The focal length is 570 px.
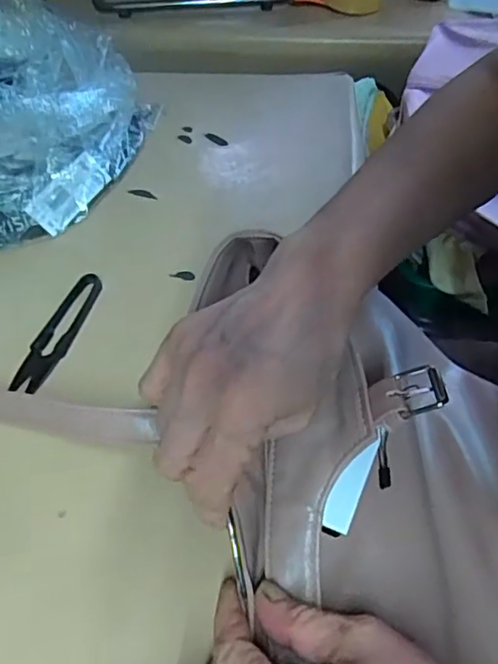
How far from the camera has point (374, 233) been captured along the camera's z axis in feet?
0.966

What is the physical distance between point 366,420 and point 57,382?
203 mm

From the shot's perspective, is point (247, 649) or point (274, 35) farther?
point (274, 35)

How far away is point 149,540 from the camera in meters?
0.317

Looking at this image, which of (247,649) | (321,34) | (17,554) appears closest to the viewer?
(247,649)

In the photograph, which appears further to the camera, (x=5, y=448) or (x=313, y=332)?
(x=5, y=448)

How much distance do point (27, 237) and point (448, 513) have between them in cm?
36.3

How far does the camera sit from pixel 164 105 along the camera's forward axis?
57.0 centimetres

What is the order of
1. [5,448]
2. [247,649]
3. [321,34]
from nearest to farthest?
[247,649] → [5,448] → [321,34]

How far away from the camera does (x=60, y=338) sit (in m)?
0.397

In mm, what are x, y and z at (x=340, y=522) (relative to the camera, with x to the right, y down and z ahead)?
(48, 96, 305)

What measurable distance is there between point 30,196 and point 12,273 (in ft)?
0.202

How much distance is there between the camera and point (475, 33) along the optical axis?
0.612m

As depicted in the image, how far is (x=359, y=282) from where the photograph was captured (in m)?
0.287

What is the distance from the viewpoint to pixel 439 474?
372 millimetres

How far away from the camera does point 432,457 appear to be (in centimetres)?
38.2

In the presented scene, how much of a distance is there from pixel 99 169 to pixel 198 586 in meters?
0.325

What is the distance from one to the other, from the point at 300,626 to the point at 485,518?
0.144 m

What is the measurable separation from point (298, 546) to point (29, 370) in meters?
0.207

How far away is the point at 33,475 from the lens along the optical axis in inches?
13.61

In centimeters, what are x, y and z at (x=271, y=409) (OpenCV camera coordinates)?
(1.0, 3.2, 25.3)

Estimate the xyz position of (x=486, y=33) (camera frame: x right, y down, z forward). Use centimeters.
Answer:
(28.3, -35.5, 61.0)

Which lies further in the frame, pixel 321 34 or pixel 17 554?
pixel 321 34
